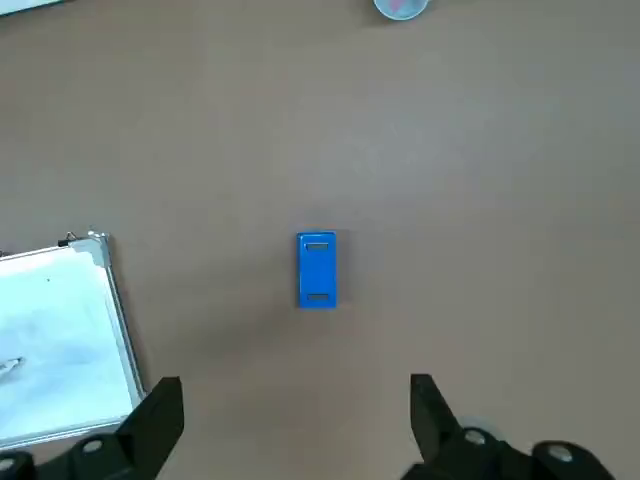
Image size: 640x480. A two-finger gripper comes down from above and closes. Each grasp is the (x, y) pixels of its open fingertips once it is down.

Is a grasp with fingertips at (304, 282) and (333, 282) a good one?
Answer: No

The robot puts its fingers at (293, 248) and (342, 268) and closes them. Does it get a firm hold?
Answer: Yes

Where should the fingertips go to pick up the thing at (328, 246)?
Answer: [[294, 269], [342, 269]]

